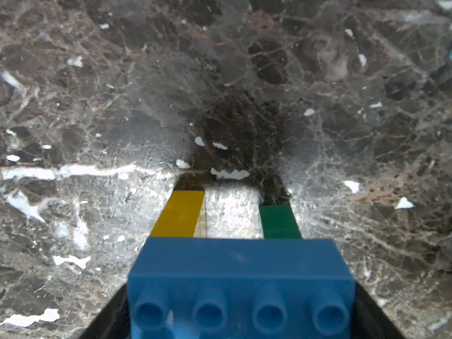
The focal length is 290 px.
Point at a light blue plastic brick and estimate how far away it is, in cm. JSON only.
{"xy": [241, 308], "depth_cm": 7.9}
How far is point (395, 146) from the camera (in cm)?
13.2
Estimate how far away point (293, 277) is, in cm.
7.9
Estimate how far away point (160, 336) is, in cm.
8.0
